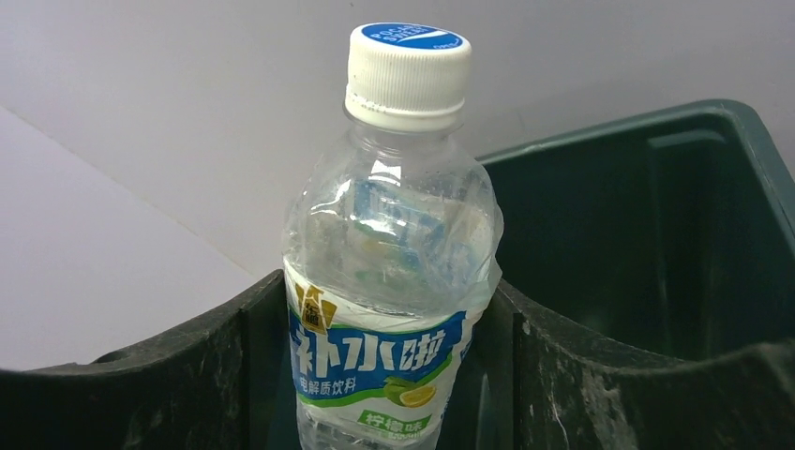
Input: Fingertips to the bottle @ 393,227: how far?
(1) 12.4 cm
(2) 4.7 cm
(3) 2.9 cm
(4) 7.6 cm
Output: (2) 4.7 cm
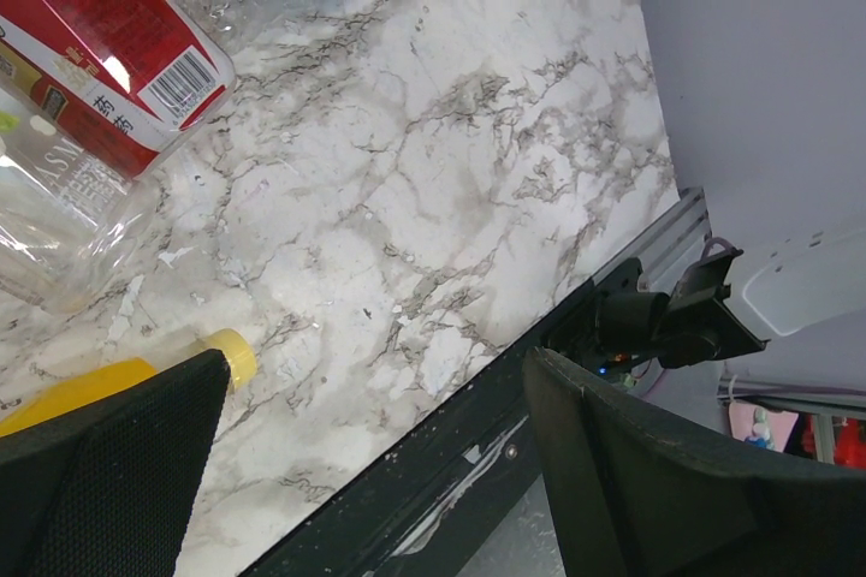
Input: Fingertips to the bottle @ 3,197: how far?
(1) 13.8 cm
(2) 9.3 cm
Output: (1) 13.8 cm
